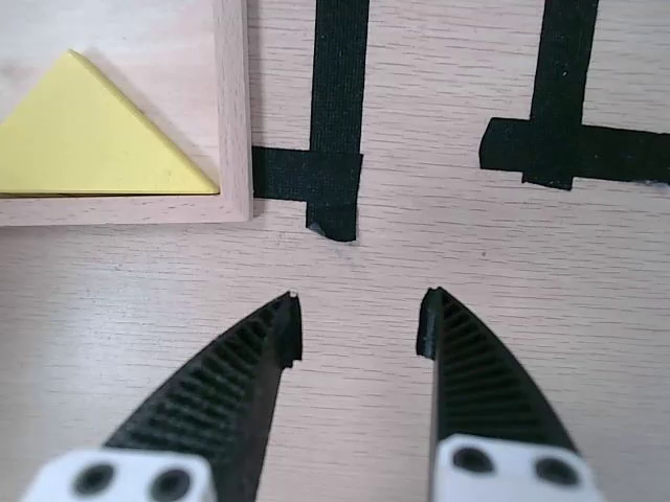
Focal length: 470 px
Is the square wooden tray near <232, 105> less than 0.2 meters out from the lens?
yes
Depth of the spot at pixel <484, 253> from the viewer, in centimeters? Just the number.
18.0
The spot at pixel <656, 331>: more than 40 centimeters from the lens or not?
no
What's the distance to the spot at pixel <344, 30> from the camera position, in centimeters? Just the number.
16.8
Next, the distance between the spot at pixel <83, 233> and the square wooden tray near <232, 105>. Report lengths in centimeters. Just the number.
7.5
